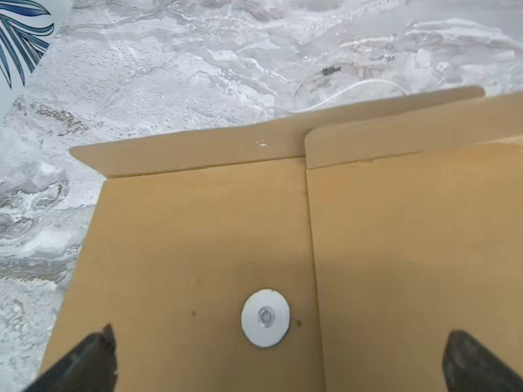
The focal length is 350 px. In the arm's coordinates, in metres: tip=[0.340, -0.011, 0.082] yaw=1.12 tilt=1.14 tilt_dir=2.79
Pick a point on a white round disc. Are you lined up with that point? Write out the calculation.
White round disc: pixel (264, 319)
Spot straight below the gripper: (311, 386)
Offset right in the image ≈ -0.021 m
Offset up in the image ≈ 0.027 m
Image right, in the arm's axes = (cos(yaw), sin(yaw)) = (cos(1.12), sin(1.12)) = (0.436, 0.900)
Image up, in the arm's axes = (-sin(yaw), cos(yaw)) = (-0.900, 0.436)
Move = offset right · image right + offset up · image up = -0.021 · (0.436, 0.900) + 0.027 · (-0.900, 0.436) = (-0.033, -0.007) m
Target = tip + move = (0.340, -0.011) + (-0.033, -0.007) = (0.307, -0.018) m
Distance to move = √((-0.033)² + (-0.007)²) = 0.034 m
Lined up (within 0.02 m)? 0.034 ≥ 0.02, so no
